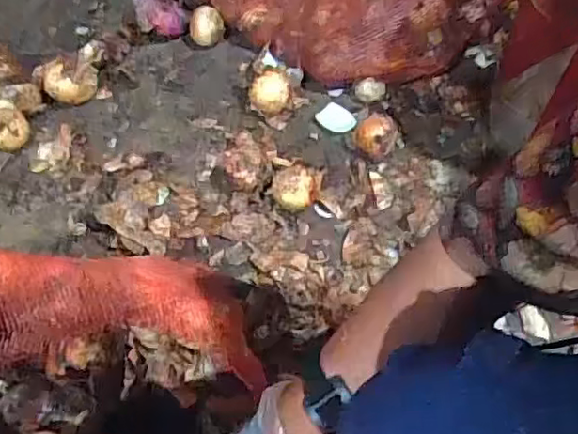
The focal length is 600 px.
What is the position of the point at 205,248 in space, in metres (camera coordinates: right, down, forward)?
(-0.113, 0.042, 0.820)

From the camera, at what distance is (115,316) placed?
0.618 m

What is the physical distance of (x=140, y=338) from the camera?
657 millimetres

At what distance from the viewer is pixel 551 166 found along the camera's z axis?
0.316 m

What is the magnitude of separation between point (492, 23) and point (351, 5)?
0.245 meters

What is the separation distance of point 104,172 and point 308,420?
0.553 metres

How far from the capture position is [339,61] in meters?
0.938

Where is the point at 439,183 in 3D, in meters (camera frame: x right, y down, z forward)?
(0.220, -0.049, 0.881)

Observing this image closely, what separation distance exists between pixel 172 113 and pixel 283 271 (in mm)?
336

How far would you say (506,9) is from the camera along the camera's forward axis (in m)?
0.990

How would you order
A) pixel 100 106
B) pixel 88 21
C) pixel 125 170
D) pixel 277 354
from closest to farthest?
pixel 277 354 → pixel 125 170 → pixel 100 106 → pixel 88 21

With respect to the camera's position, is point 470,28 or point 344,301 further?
point 470,28

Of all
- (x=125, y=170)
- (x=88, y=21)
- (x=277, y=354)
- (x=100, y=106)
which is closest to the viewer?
(x=277, y=354)

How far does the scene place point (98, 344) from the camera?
2.099 ft

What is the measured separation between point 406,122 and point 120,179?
1.453 feet

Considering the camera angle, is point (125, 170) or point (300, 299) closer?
point (300, 299)

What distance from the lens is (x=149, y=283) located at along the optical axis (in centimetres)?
63.0

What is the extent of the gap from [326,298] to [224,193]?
21.6 centimetres

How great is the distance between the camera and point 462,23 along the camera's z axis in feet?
3.147

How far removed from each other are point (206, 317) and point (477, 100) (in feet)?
1.902

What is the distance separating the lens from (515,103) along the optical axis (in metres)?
0.813

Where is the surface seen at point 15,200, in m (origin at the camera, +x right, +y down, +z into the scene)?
(-0.391, -0.024, 0.865)

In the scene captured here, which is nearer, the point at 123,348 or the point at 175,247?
the point at 123,348
